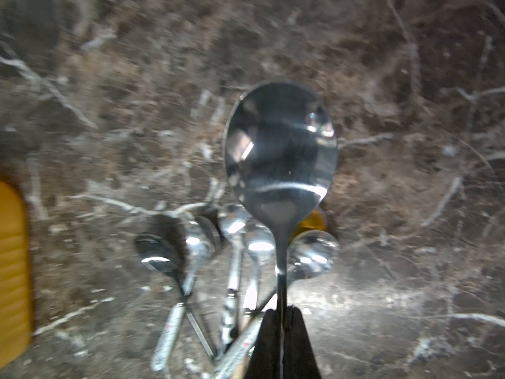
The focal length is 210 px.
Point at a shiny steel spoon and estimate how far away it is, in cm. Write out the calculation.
Position in the image: (233, 216)
Edge pixels: (234, 203), (234, 337)
Span in pixels = 337 - 203 = 134 px
Physical span ≈ 12.2 cm
Depth = focal length · physical span / span in pixels = 210 · 12.2 / 134 = 19.1 cm
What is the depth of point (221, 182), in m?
0.20
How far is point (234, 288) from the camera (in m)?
0.21
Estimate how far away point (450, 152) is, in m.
0.16
